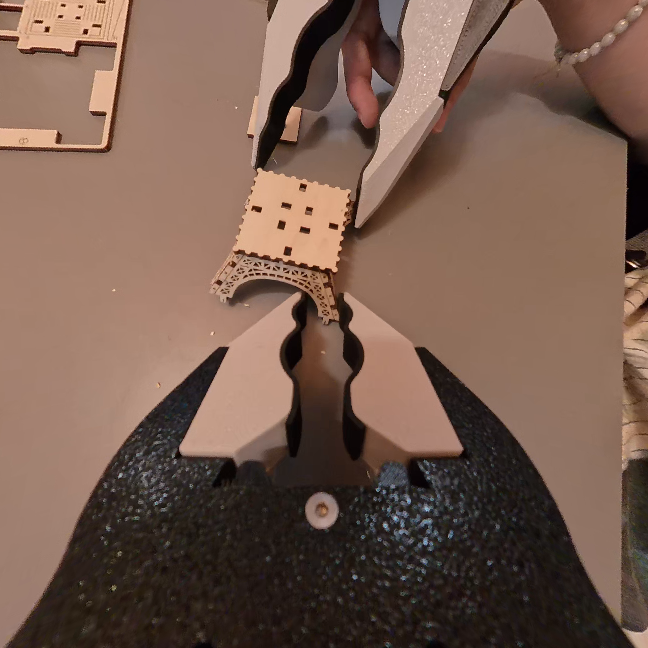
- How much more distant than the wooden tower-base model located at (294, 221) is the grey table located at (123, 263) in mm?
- 24 mm.
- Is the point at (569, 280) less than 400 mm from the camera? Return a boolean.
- True
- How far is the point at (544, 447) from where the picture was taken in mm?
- 145 mm.
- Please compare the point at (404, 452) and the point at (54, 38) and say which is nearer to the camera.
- The point at (404, 452).
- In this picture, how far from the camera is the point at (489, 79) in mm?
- 209 mm.
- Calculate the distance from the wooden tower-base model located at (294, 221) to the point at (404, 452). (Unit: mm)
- 104 mm.
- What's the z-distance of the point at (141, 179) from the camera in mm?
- 162 mm.
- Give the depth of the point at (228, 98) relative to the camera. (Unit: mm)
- 183 mm.
